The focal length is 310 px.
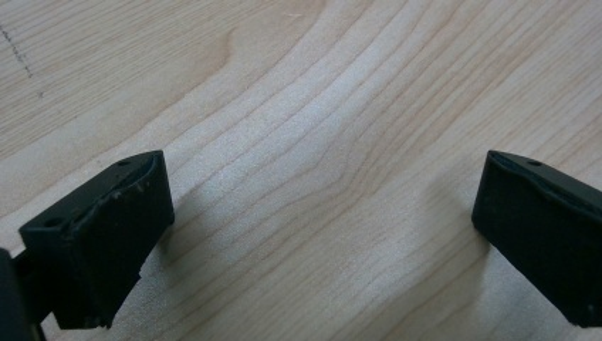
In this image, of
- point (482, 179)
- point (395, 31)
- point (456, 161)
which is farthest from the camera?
point (395, 31)

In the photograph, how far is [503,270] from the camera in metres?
0.090

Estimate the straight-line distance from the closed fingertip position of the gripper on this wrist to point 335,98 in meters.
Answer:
0.023

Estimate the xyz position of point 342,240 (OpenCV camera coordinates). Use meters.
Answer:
(0.013, 0.021, 0.093)

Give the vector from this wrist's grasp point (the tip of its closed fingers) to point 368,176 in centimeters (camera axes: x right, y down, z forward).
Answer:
(1.7, 0.7, -0.7)

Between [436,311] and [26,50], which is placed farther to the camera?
[26,50]

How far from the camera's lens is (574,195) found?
61mm

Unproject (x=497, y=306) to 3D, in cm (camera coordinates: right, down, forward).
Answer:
(5.5, 3.8, 8.6)

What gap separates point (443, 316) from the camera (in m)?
0.085

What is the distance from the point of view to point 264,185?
9.9cm

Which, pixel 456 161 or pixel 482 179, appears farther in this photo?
pixel 456 161

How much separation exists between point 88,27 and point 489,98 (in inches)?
6.27

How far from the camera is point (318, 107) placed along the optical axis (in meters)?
0.111

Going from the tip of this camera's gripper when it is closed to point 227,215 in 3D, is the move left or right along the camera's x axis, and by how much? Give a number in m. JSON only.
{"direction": "left", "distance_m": 0.027}

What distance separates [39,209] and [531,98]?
17.2 cm

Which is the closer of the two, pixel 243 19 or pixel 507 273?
pixel 507 273

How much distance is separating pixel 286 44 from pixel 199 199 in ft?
0.225

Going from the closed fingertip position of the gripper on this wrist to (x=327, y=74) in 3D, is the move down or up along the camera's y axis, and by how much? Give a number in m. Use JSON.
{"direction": "up", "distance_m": 0.032}

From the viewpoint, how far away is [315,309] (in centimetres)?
8.6

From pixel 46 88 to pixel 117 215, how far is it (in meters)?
0.085

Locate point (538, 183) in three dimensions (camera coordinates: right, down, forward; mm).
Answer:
(52, 3, 67)

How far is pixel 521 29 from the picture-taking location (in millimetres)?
125

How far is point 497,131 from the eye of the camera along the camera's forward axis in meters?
0.107

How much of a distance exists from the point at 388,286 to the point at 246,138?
0.065 meters

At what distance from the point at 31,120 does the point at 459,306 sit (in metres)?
0.152

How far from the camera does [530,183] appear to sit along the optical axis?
0.068 m

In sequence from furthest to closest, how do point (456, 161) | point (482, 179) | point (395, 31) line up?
point (395, 31), point (456, 161), point (482, 179)
